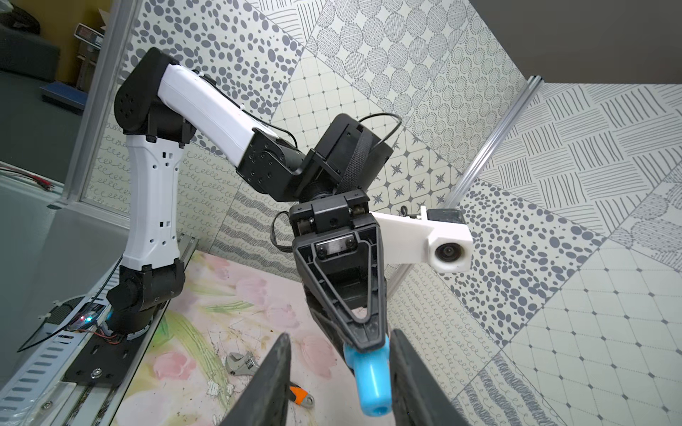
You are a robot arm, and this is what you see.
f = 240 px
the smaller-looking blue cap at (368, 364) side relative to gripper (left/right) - Right.
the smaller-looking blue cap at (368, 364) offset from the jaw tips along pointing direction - 1.2 cm.
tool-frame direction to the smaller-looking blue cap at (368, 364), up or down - Down.
